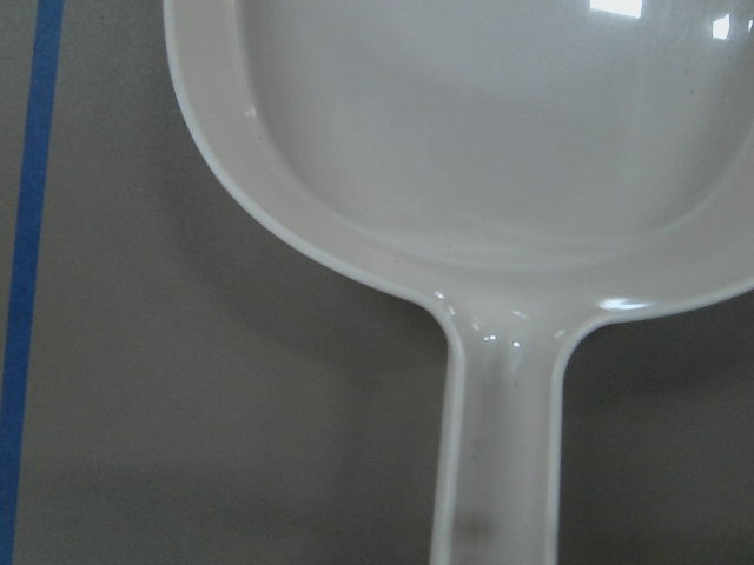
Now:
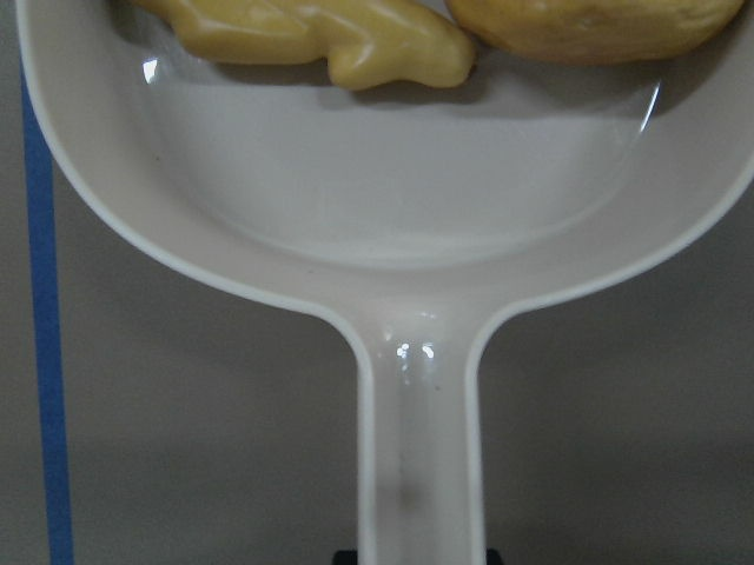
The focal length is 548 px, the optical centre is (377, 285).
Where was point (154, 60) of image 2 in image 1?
out of view
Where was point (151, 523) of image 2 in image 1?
[101, 437]
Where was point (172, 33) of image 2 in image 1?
out of view
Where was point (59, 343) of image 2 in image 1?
[37, 238]
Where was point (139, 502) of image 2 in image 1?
[92, 413]
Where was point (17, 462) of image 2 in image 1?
out of view
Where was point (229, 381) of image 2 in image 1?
[199, 296]
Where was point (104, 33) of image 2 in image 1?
out of view
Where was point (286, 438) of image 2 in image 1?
[250, 362]
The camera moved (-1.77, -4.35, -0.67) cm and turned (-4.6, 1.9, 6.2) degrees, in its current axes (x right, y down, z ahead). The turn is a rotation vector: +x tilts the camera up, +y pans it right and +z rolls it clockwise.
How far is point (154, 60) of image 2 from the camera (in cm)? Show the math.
Match in image 1: out of view, so can't triangulate
Estimated depth ≈ 19.4 cm
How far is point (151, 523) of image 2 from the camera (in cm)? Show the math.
Match in image 1: (101, 437)
Lens distortion: small
Corrected for the turn = (101, 437) rotated by (4.6, -1.9, -6.2) degrees = (100, 422)
Shift in y = 422 - 523 = -101 px
Pixels from centre = 422 - 285 = 137 px
Depth = (focal length × move down - pixels from centre × move ahead) / shift = (548 × (-4.35) - 137 × (-0.67)) / (-101) = (-2383.8 - (-91.79)) / (-101) = -2292.01 / (-101) = 22.7 cm
